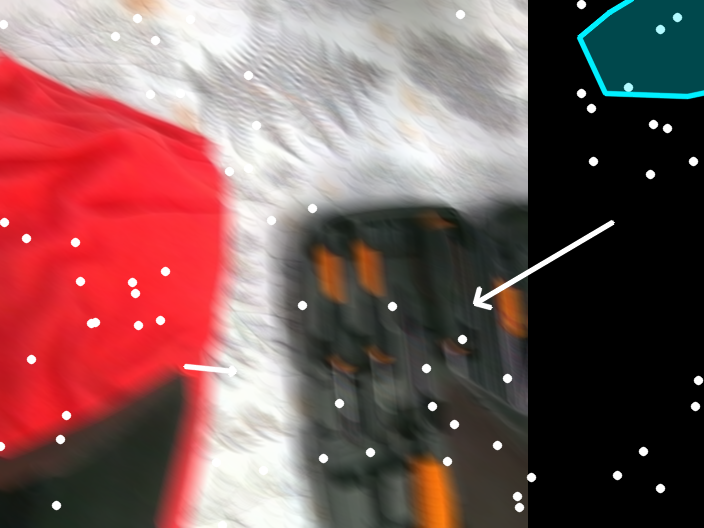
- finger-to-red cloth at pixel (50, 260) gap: 186 millimetres
